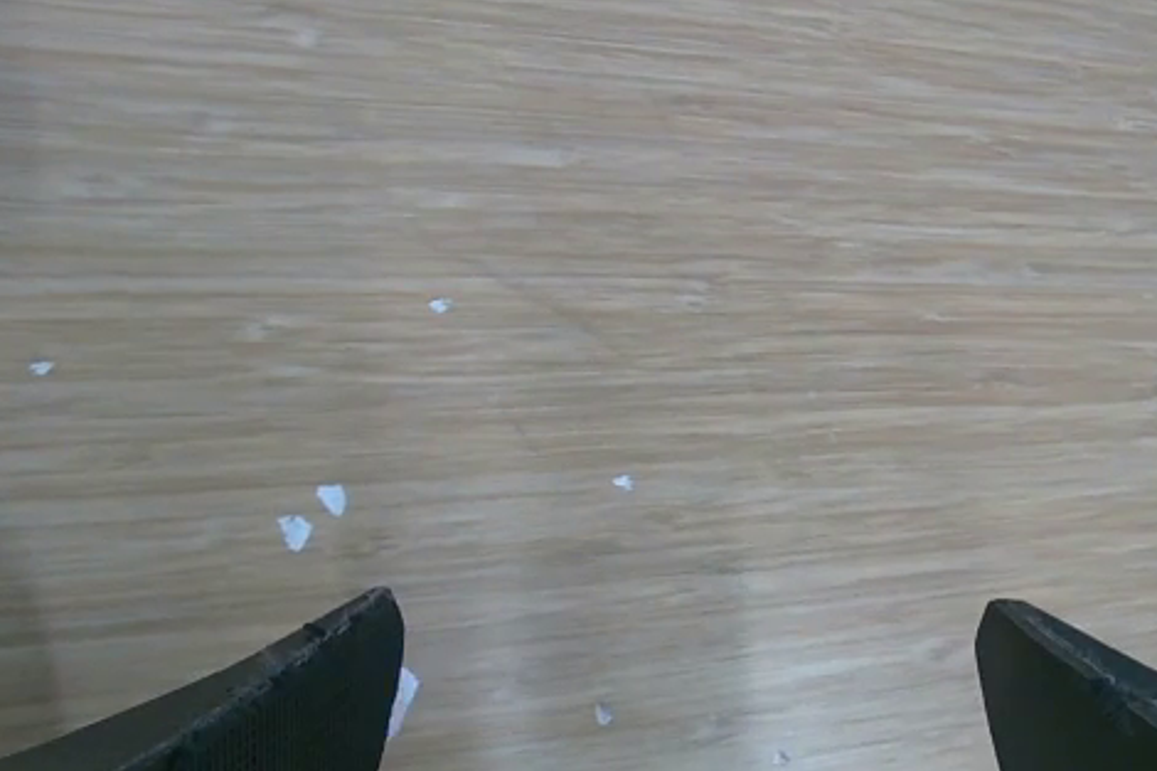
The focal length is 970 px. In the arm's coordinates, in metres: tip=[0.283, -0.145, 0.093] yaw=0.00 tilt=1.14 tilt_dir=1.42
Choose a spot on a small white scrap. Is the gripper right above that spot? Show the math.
Small white scrap: at (294, 525)
Where the gripper would land: (590, 663)
Offset right in the image ≈ -0.065 m
Offset up in the image ≈ 0.027 m
Image right, in the arm's axes = (cos(yaw), sin(yaw)) = (cos(0.00), sin(0.00)) = (1.000, 0.000)
Image up, in the arm's axes = (-sin(yaw), cos(yaw)) = (0.000, 1.000)
Move = offset right * image right + offset up * image up = -0.065 * (1.000, 0.000) + 0.027 * (0.000, 1.000) = (-0.065, 0.027) m
New position = tip + move = (0.283, -0.145) + (-0.065, 0.027) = (0.218, -0.118) m
Length of the move = sqrt((-0.065)^2 + 0.027^2) = 0.070 m
Lined up (within 0.02 m)? 0.070 >= 0.02, so no
